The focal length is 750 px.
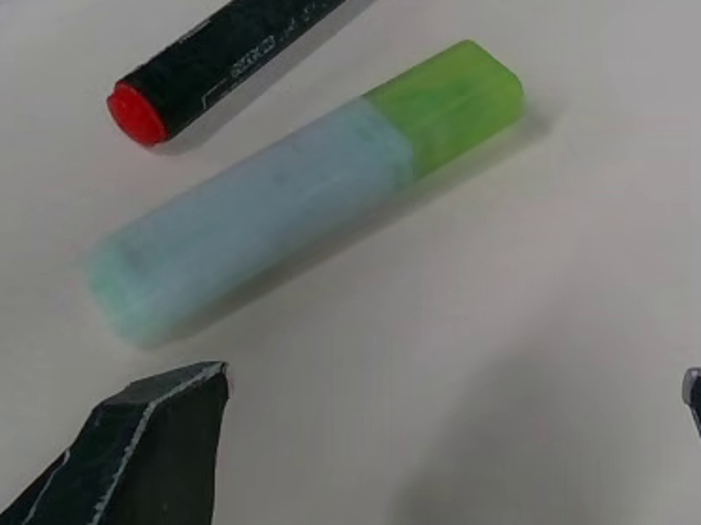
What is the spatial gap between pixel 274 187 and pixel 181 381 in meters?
0.101

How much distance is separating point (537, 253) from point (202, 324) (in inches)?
3.25

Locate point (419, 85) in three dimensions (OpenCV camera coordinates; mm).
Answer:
(18, -46, 197)

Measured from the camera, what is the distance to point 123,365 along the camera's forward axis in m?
0.175

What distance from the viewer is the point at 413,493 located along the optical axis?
14.7 centimetres

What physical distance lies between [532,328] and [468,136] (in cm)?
5.6

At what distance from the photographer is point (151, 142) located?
8.14 inches

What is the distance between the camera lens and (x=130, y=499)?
67 mm

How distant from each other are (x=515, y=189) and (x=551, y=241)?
0.019 meters

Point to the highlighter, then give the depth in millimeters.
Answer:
(304, 190), 186 millimeters

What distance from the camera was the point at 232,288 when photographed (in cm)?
18.1

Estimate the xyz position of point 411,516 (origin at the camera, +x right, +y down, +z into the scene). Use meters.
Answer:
(0.012, 0.050, 0.144)

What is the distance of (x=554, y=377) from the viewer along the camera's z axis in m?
0.158

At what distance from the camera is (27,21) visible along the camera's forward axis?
10.19 inches

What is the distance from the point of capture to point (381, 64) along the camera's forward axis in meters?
0.225
